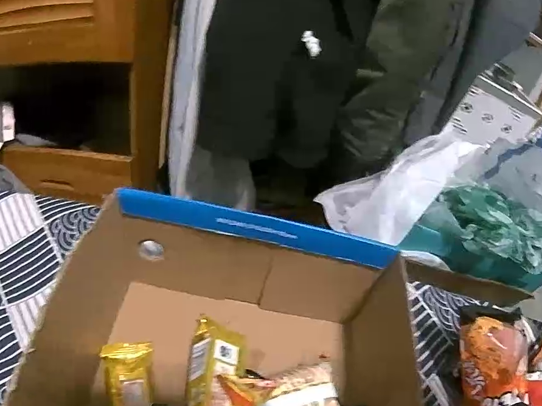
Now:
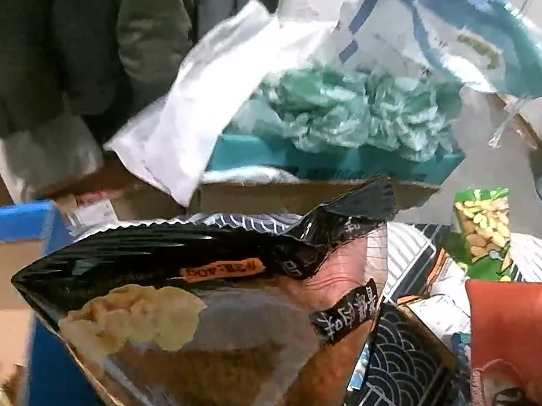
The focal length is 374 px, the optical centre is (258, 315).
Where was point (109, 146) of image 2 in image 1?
[316, 199]
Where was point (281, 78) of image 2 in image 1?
[457, 190]
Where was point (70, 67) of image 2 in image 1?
[295, 120]
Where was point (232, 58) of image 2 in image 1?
[427, 164]
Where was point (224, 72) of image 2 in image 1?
[421, 173]
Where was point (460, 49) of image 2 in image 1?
out of view
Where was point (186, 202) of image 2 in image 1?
hidden
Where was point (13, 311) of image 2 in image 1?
[274, 312]
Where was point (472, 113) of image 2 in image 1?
out of view
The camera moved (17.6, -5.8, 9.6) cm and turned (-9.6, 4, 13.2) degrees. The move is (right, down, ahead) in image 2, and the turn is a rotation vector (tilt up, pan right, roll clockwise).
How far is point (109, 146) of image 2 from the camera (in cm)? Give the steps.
Same point in image 1: (316, 199)
Lens distortion: too large to triangulate
Depth by eye ~ 38.2 cm
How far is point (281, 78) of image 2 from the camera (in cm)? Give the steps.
Same point in image 1: (457, 190)
Lens distortion: too large to triangulate
Depth by eye ~ 34.6 cm
